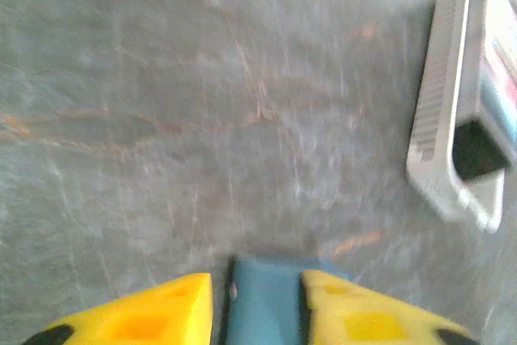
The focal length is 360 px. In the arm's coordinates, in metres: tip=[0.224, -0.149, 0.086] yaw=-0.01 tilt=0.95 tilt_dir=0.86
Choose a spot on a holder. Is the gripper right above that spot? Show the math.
Holder: at (259, 313)
Where the gripper would land: (132, 271)
Gap right in the picture: about 0.054 m
Gap up in the picture: about -0.021 m
Picture right, in the arm's axes = (cos(yaw), sin(yaw)) = (cos(-0.01), sin(-0.01)) = (1.000, -0.010)
Picture up, in the arm's axes = (-sin(yaw), cos(yaw)) = (0.010, 1.000)
Move = gap right * picture right + gap up * picture up = 0.054 * (1.000, -0.010) + (-0.021) * (0.010, 1.000) = (0.054, -0.022) m
New position = tip + move = (0.224, -0.149) + (0.054, -0.022) = (0.278, -0.171) m
Distance to move = sqrt(0.054^2 + (-0.022)^2) = 0.058 m
Lined up (within 0.02 m)? 0.058 >= 0.02, so no
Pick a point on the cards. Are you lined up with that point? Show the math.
Cards: at (503, 37)
Where the gripper would land: (132, 271)
Gap right in the picture: about 0.341 m
Gap up in the picture: about 0.205 m
Picture right, in the arm's axes = (cos(yaw), sin(yaw)) = (cos(-0.01), sin(-0.01)) = (1.000, -0.010)
Picture up, in the arm's axes = (-sin(yaw), cos(yaw)) = (0.010, 1.000)
Move = gap right * picture right + gap up * picture up = 0.341 * (1.000, -0.010) + 0.205 * (0.010, 1.000) = (0.343, 0.202) m
New position = tip + move = (0.224, -0.149) + (0.343, 0.202) = (0.567, 0.053) m
Distance to move = sqrt(0.343^2 + 0.202^2) = 0.398 m
Lined up (within 0.02 m)? 0.398 >= 0.02, so no
